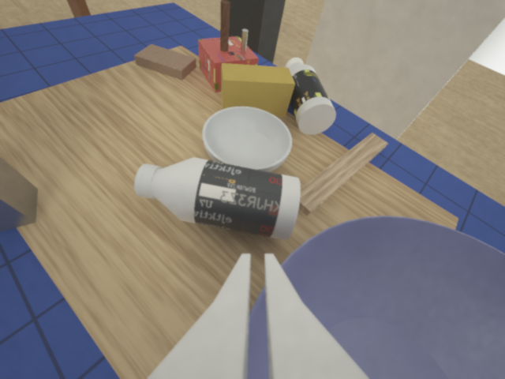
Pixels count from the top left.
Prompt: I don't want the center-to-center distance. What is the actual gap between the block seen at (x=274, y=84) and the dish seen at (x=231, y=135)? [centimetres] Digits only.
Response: 1.9

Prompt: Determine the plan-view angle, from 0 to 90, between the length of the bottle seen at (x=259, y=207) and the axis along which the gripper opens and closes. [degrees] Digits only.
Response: 8

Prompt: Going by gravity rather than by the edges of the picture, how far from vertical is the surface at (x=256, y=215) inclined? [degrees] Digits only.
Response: 36

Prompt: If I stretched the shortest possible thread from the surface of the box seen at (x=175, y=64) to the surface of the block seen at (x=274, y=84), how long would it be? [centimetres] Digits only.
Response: 7.0

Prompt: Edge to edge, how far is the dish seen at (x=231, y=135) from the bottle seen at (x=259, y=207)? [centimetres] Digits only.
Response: 0.6

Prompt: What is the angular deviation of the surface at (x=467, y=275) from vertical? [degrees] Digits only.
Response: 27

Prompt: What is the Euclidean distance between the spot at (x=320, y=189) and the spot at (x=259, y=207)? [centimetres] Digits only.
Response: 10.0

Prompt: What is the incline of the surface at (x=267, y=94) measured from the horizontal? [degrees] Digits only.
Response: 90

